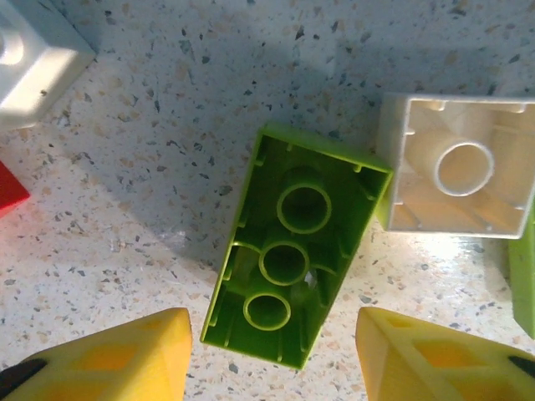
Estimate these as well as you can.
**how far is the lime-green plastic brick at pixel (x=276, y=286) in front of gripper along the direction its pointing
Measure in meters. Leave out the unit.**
0.006

